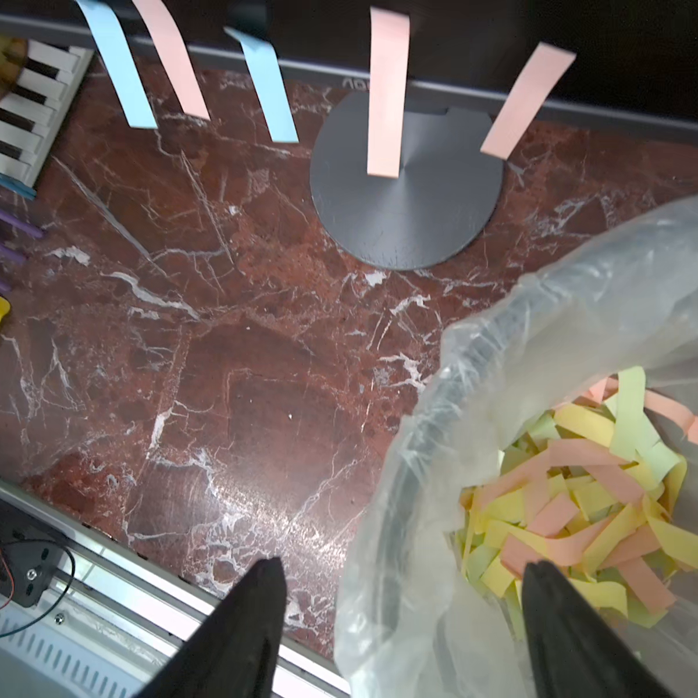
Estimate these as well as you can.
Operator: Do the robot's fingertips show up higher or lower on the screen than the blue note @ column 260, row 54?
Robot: In the picture, the robot's fingertips appear lower than the blue note @ column 260, row 54.
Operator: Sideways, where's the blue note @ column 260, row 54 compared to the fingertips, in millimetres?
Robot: It's 84 mm to the left.
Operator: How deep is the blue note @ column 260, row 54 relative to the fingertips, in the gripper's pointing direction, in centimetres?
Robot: I'd say 21.3 cm.
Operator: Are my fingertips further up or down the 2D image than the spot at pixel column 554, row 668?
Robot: In the 2D image, the fingertips appear further up.
